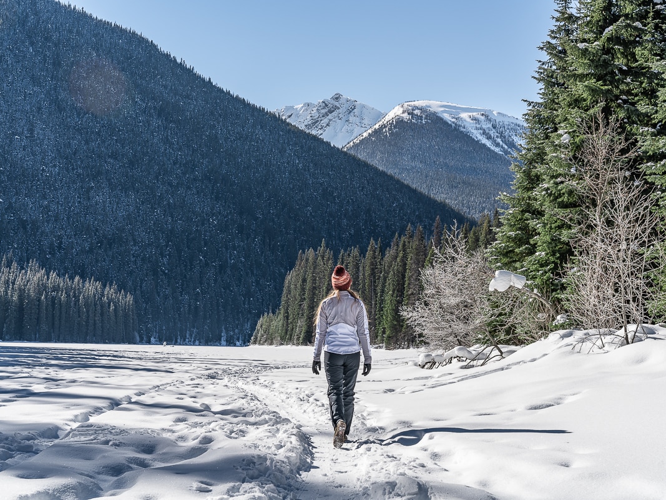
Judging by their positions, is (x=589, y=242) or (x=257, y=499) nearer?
(x=257, y=499)

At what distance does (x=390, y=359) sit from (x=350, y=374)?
2735cm

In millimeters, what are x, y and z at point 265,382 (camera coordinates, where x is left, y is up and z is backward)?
(1872, -3683, -13932)

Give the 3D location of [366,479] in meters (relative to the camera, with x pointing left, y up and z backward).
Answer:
(-0.31, -2.09, -4.58)

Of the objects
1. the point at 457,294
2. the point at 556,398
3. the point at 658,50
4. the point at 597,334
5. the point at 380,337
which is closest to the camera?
the point at 556,398

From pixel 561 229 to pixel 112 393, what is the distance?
14.5m

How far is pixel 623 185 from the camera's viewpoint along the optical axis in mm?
14080

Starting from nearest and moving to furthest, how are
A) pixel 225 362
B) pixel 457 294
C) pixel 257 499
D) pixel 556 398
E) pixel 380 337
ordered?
1. pixel 257 499
2. pixel 556 398
3. pixel 457 294
4. pixel 225 362
5. pixel 380 337

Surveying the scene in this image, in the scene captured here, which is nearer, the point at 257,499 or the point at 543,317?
the point at 257,499

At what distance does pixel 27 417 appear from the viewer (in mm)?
6220

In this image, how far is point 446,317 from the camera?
21.5 m

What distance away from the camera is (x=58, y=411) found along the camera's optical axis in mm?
6841

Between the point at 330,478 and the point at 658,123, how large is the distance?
51.7 feet

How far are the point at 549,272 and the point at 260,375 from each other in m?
10.5

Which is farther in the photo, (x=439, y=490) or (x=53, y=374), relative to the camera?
(x=53, y=374)

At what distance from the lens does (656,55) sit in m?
15.9

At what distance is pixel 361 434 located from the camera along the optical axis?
7092mm

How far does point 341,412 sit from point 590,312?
8771 mm

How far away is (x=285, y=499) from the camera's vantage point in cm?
398

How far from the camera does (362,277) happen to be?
77.3 metres

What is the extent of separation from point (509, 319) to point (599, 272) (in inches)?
247

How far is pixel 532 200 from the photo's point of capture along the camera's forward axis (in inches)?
756

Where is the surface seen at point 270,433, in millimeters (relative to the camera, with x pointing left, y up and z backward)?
(777, -2281, -6248)
